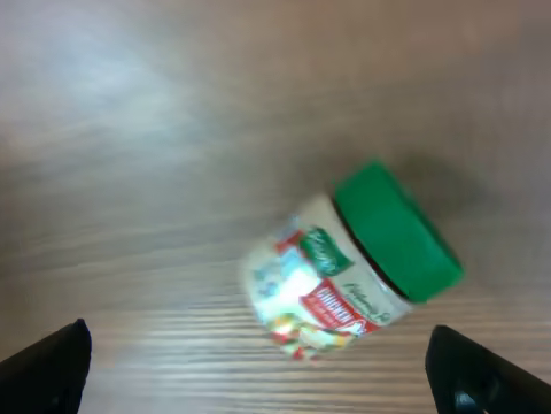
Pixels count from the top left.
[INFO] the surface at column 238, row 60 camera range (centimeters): 20.8
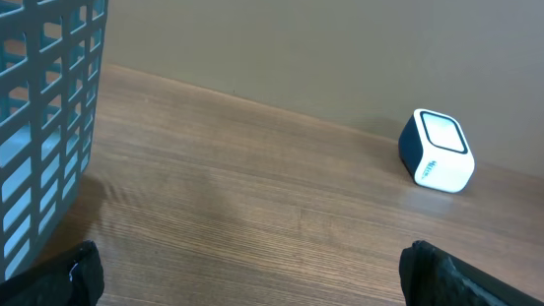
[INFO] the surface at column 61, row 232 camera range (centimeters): 27.6
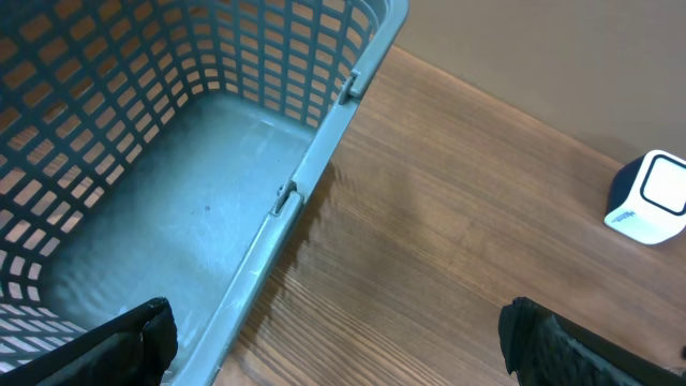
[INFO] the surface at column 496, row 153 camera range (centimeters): 61.3
